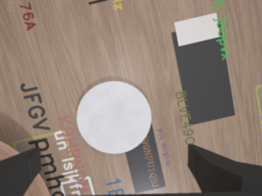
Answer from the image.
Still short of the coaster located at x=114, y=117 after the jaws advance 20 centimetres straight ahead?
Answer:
no
